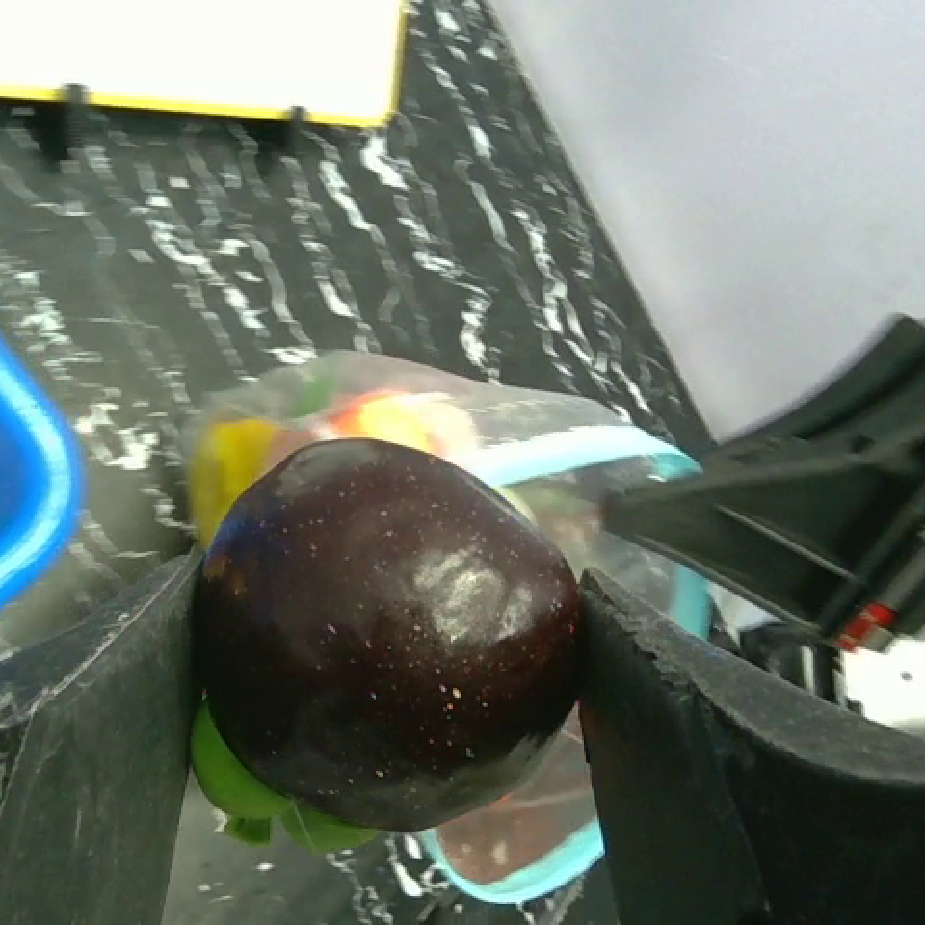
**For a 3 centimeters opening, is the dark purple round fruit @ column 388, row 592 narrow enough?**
No.

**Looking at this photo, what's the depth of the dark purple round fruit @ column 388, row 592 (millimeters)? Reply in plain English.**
The dark purple round fruit @ column 388, row 592 lies at roughly 111 millimeters from the camera.

